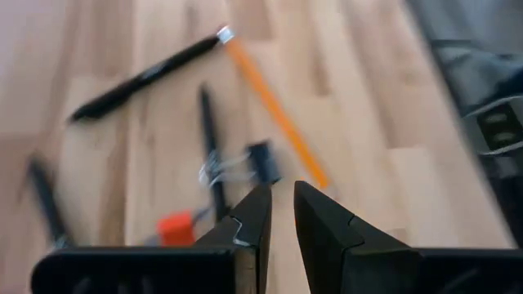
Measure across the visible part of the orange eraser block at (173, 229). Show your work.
Real span ≈ 2.2 cm
Opposite edges: (159, 232), (192, 227)
Span in pixels = √((192 - 159)² + (232 - 227)²) = 33 px
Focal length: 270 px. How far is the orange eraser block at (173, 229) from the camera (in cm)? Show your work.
Depth = focal length · real span / span in pixels = 270 · 2.2 / 33 = 18.0 cm
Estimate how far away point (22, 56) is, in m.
0.203
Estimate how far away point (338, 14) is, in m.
0.297
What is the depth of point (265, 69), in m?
0.247
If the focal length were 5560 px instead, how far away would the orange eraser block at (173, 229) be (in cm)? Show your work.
Depth = focal length · real span / span in pixels = 5560 · 2.2 / 33 = 370.7 cm
